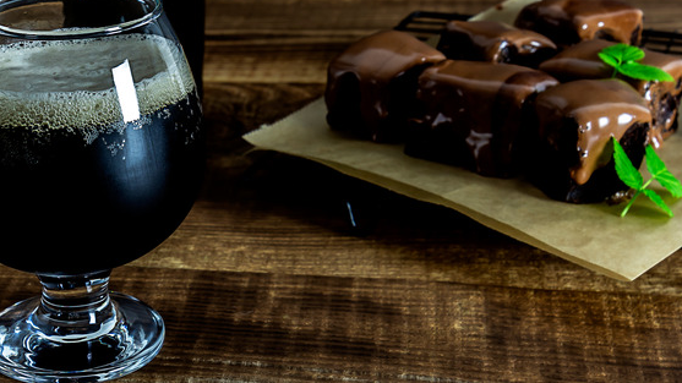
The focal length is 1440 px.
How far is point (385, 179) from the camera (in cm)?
63.5
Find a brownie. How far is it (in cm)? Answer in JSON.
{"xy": [647, 88], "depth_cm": 68.7}
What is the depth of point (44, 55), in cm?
48.7
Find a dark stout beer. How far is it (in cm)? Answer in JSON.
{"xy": [71, 151], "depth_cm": 47.4}
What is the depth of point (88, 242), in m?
0.485
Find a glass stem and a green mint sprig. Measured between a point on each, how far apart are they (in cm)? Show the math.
Glass stem: at (75, 307), depth: about 51.4 cm
Green mint sprig: at (639, 180), depth: about 60.4 cm
Offset in the image plane: about 22.4 cm
Depth offset = 60.4 - 51.4 = 9.0 cm
Straight-line distance = sqrt(offset in the image plane^2 + depth offset^2) = sqrt(22.4^2 + 9.0^2) = 24.1 cm
